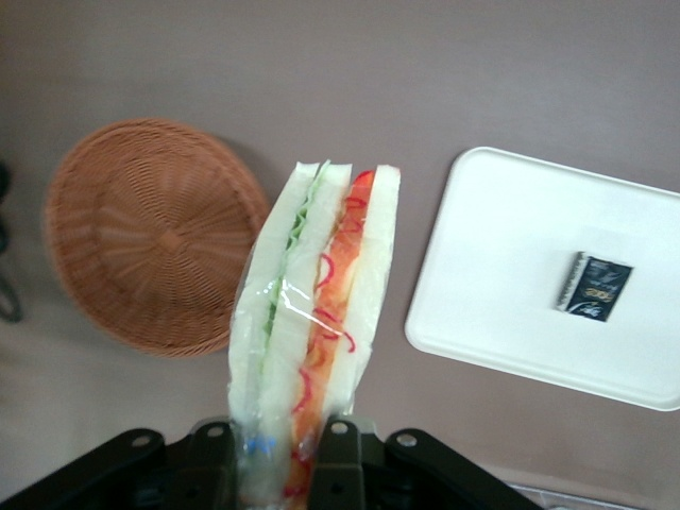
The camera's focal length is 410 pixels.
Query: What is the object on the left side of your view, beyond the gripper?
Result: It's a round, woven, reddish-brown wicker basket.
Query: how far away is the sandwich at (313, 320) from the camera in this shot
I need it in meters.
Result: 0.125
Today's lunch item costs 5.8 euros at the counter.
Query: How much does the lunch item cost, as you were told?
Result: 5.8 euros
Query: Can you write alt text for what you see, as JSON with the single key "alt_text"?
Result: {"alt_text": "A black gripper at a wrapped sandwich, with a round wicker basket on the left and a white tray holding a small dark packet on the right."}
Query: what is distance of the surface at (274, 369) to the camera
I need it in meters.
Result: 0.120
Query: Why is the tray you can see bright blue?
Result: The tray I can see is actually white, not blue.
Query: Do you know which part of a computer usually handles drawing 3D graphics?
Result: The graphics card (GPU)
